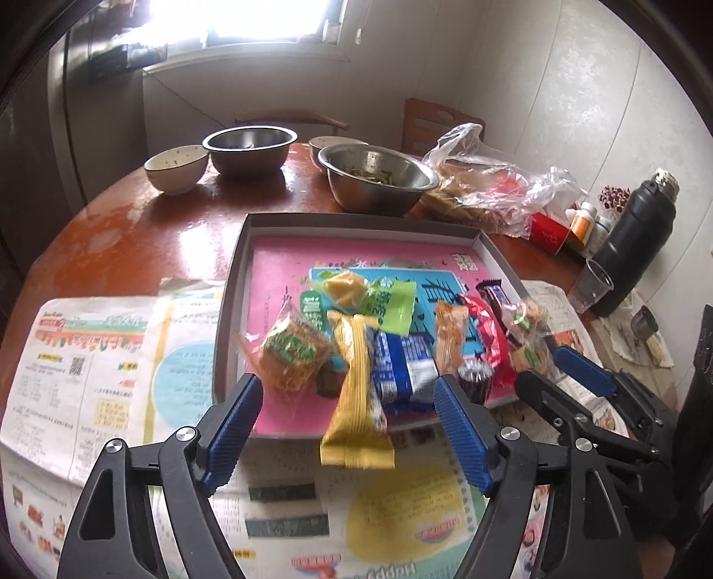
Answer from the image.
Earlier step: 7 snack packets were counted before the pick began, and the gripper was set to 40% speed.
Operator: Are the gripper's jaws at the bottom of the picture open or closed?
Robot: Open
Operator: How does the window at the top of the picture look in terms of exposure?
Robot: The window is overexposed and looks almost pure white.
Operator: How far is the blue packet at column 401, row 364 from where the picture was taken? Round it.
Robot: Approximately 19 cm.
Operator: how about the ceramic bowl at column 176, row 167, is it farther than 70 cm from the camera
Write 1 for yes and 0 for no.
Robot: 0
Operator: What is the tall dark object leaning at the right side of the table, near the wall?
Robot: It is a black bottle that looks like a thermos flask.
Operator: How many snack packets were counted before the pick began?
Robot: 7 snack packets were counted before the pick began.
